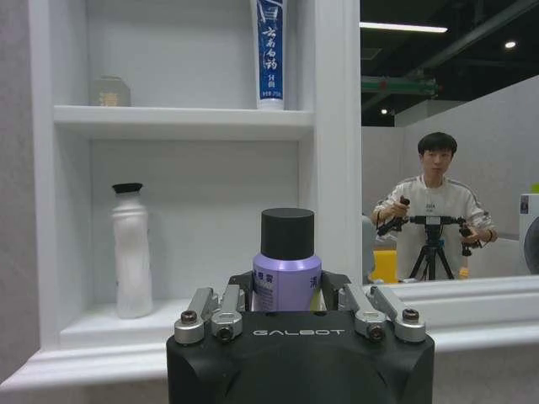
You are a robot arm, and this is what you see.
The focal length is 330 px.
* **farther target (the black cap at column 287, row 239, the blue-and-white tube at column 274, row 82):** The blue-and-white tube
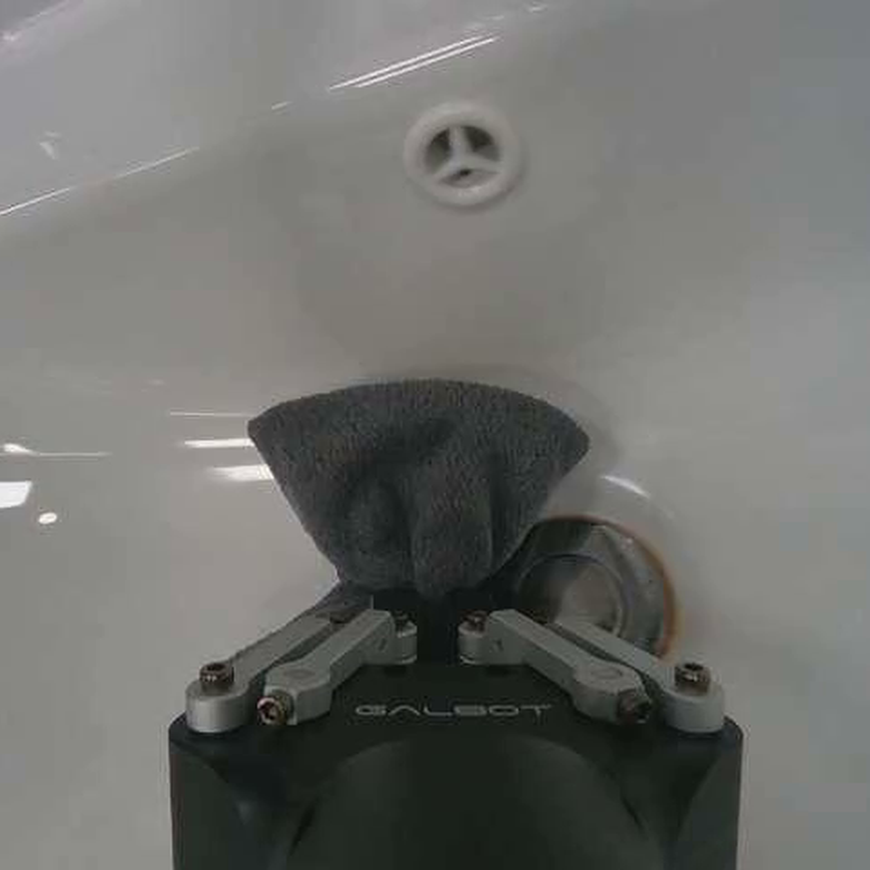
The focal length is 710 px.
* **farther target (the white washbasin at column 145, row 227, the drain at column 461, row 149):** The white washbasin
